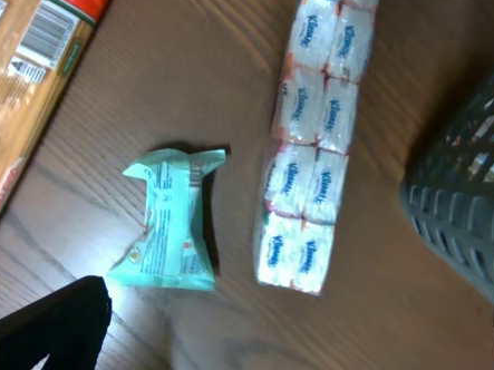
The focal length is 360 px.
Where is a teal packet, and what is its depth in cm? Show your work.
Position in the image: (164, 262)
Edge pixels: (161, 286), (172, 150)
Size in the image = sqrt((172 - 161)^2 + (286 - 150)^2) = 136 px
Actual size ≈ 11.3 cm
Depth = focal length * actual size / size in the image = 360 * 11.3 / 136 = 29.9 cm
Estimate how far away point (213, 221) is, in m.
0.33
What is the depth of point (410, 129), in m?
0.35
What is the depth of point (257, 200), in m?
0.33
